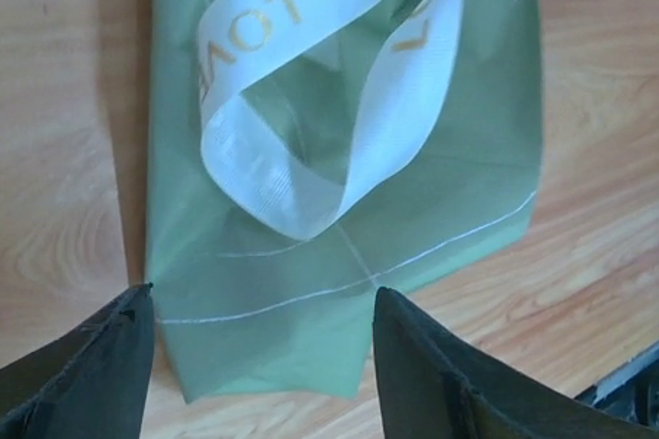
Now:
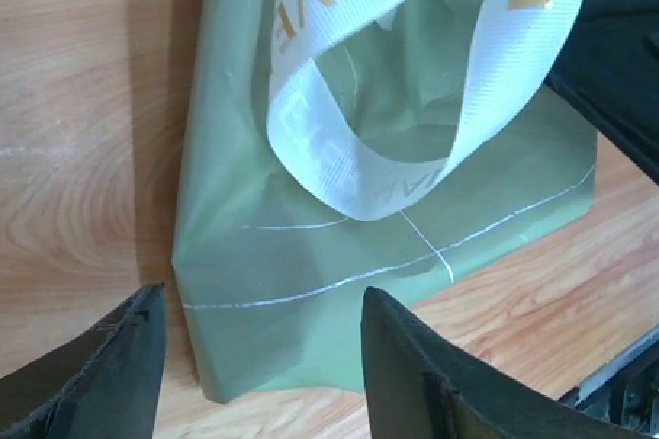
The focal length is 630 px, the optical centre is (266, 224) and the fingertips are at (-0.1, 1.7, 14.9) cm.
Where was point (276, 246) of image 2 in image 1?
[234, 270]
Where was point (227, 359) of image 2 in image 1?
[191, 367]
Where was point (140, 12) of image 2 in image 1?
[113, 80]
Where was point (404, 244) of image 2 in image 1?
[345, 269]
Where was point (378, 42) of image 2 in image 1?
[309, 86]
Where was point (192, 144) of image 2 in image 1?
[152, 185]
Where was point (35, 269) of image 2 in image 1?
[41, 297]
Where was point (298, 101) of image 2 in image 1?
[236, 140]
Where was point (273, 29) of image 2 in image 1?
[198, 86]
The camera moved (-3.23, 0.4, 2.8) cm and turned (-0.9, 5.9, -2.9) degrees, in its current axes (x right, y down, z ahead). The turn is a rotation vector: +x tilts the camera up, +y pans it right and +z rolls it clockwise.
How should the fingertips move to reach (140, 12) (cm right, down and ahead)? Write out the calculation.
In image 1: (113, 80)
Lens distortion: small
With the camera's turn undone = (113, 80) rotated by (0.9, -5.9, 2.9) degrees = (50, 55)
Disparity in x = 50 - 140 = -90 px
Pixels from centre = 50 - 266 = -216 px
Depth = (focal length · move right - pixels from centre · move ahead) / disparity = (630 · (-3.23) - (-216) · 2.8) / (-90) = (-2034.9 - (-604.8)) / (-90) = -1430.1 / (-90) = 15.9 cm
Right of the camera = (x - centre x) · depth / focal length = (140 - 266) · 15.9 / 630 = -3.2 cm
Down from the camera = (y - centre y) · depth / focal length = (12 - 224) · 15.9 / 630 = -5.4 cm
From the fingertips = (right, down, depth) - fingertips = (-3.2, -5.4, 15.9) - (-0.1, 1.7, 14.9) = (-3.1, -7.1, 1.0) cm
Between the fingers? no
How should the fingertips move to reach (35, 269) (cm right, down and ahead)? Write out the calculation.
In image 1: (41, 297)
Lens distortion: small
With the camera's turn undone = (41, 297) rotated by (0.9, -5.9, 2.9) degrees = (-38, 276)
Disparity in x = -38 - 35 = -73 px
Pixels from centre = -38 - 266 = -304 px
Depth = (focal length · move right - pixels from centre · move ahead) / disparity = (630 · (-3.23) - (-304) · 2.8) / (-73) = (-2034.9 - (-851.2)) / (-73) = -1183.7 / (-73) = 16.2 cm
Right of the camera = (x - centre x) · depth / focal length = (35 - 266) · 16.2 / 630 = -5.9 cm
Down from the camera = (y - centre y) · depth / focal length = (269 - 224) · 16.2 / 630 = 1.2 cm
From the fingertips = (right, down, depth) - fingertips = (-5.9, 1.2, 16.2) - (-0.1, 1.7, 14.9) = (-5.8, -0.5, 1.3) cm
Between the fingers? no
